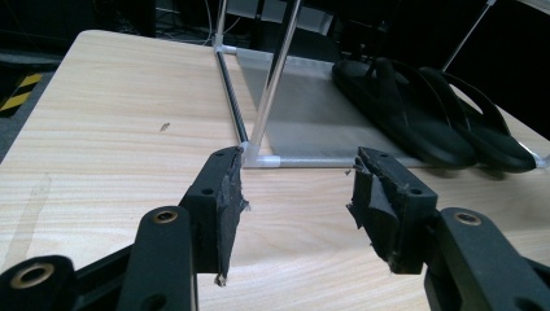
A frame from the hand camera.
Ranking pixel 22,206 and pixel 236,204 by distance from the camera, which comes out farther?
Pixel 22,206
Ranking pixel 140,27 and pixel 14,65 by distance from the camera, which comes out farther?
Pixel 140,27
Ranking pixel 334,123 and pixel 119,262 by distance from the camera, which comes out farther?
Pixel 334,123
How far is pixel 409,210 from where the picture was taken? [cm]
7.3 cm
